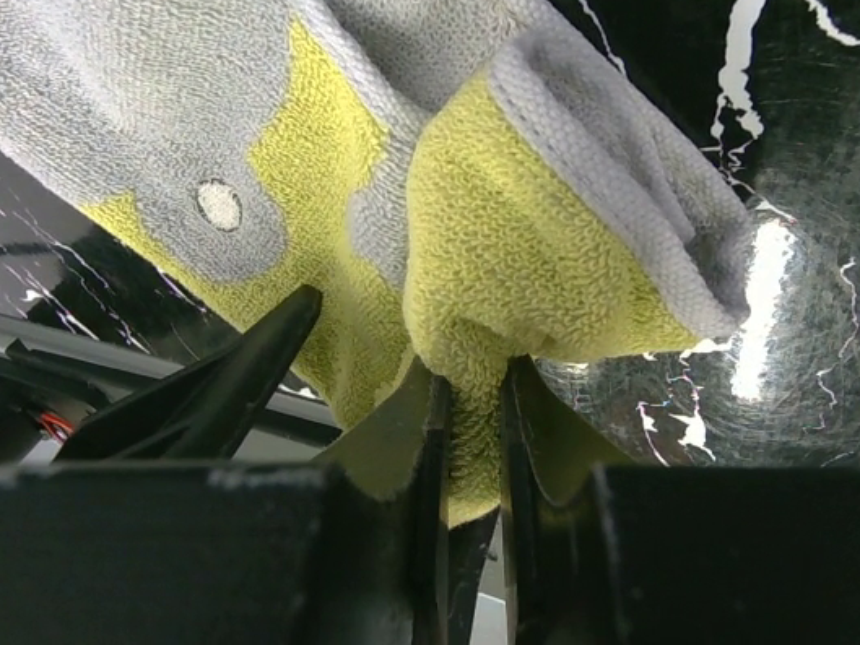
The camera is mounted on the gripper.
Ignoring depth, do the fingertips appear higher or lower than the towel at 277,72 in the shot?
Lower.

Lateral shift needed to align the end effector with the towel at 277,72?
Left 42mm.

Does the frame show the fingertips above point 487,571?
Yes.

